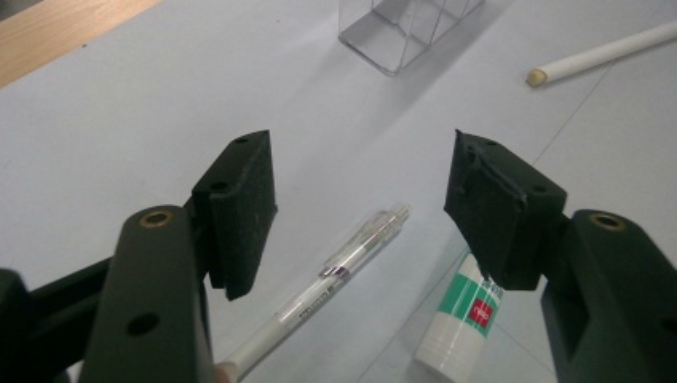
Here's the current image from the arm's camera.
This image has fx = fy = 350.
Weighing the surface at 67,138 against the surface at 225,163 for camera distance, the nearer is the surface at 225,163.
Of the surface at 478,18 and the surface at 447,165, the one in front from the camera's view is the surface at 447,165.
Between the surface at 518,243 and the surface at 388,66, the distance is 20.3 cm.
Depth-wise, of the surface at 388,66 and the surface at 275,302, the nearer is the surface at 275,302.
